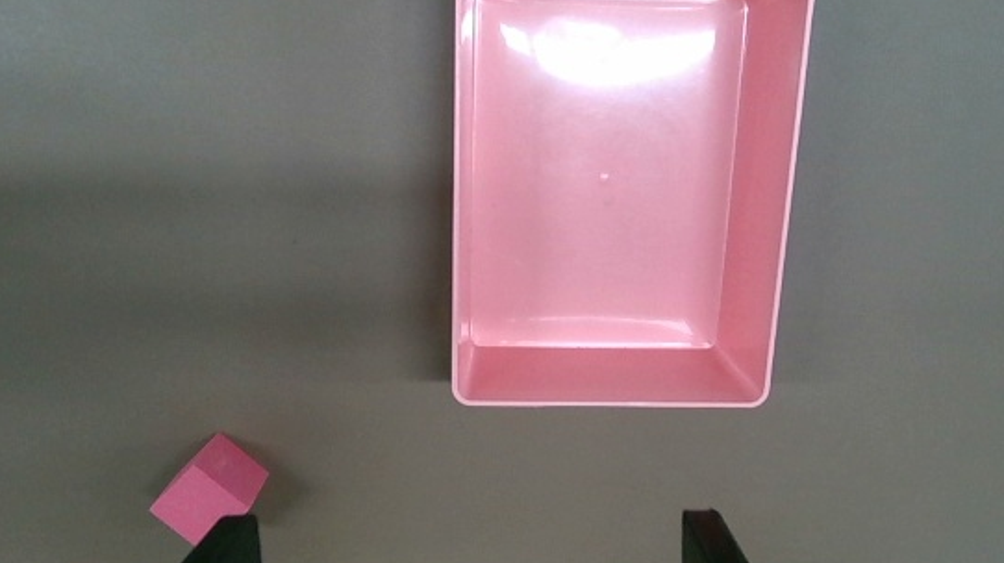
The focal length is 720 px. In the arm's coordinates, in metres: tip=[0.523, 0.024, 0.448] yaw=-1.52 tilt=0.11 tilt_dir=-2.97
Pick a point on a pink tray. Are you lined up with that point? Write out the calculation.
Pink tray: at (778, 184)
Spot straight below the gripper: (493, 211)
Offset right in the picture ≈ 0.211 m
Offset up in the picture ≈ 0.029 m
Picture right, in the arm's axes = (cos(yaw), sin(yaw)) = (cos(-1.52), sin(-1.52)) = (0.051, -0.999)
Picture up, in the arm's axes = (-sin(yaw), cos(yaw)) = (0.999, 0.051)
Move = offset right × picture right + offset up × picture up = 0.211 × (0.051, -0.999) + 0.029 × (0.999, 0.051) = (0.040, -0.209) m
Target = tip + move = (0.523, 0.024) + (0.040, -0.209) = (0.563, -0.185) m
Length of the move = √(0.040² + (-0.209)²) = 0.213 m
Lined up (within 0.02 m)? 0.213 ≥ 0.02, so no
